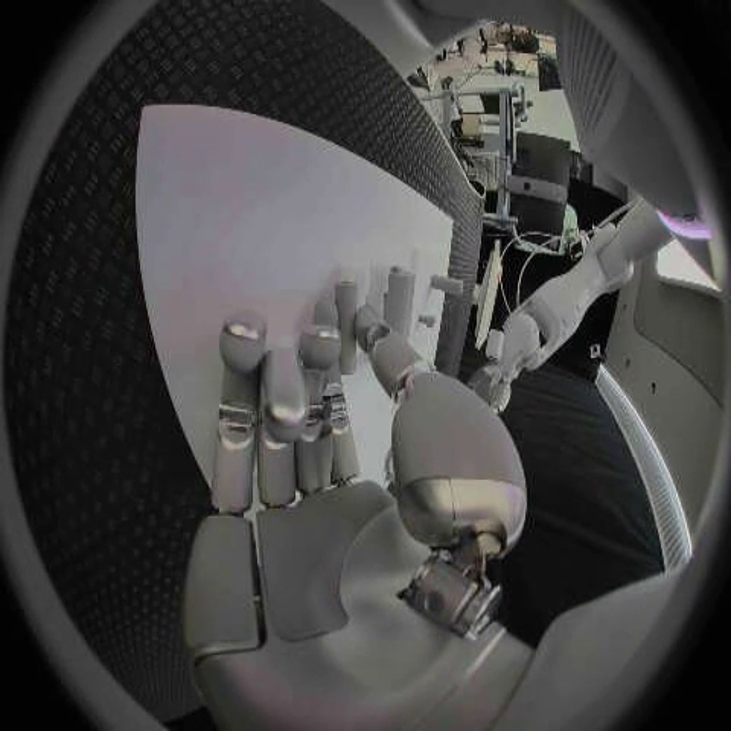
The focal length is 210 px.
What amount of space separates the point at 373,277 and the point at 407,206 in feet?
0.257

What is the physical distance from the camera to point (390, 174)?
14.8 centimetres

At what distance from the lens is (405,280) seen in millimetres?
154

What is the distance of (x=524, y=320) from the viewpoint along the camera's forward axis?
336 millimetres

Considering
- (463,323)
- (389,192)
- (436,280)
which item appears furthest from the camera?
(463,323)

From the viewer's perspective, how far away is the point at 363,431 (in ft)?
0.718

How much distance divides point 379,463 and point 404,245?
242 mm

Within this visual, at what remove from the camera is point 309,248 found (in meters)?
0.111

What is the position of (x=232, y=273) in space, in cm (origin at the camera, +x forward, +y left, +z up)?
(8.2, 6.1, 3.5)

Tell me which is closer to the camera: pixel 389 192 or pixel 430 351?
pixel 389 192

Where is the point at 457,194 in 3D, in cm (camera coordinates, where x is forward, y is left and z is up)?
(29.8, -17.7, 25.0)

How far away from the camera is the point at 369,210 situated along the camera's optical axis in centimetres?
13.9

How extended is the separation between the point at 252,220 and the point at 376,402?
18.7cm

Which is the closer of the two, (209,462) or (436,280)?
(209,462)

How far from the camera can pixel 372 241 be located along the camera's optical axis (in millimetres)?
151

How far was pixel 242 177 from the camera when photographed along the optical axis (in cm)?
7.1

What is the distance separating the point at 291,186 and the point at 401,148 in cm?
13.1

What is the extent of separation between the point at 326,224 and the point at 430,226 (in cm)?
17.3

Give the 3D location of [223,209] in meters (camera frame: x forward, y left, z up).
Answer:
(0.069, 0.062, 0.056)

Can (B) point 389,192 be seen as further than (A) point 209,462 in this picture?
Yes

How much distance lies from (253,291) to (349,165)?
94 mm

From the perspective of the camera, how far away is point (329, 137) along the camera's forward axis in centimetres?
9.6

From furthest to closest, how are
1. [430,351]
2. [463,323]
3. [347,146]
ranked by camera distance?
[463,323], [430,351], [347,146]
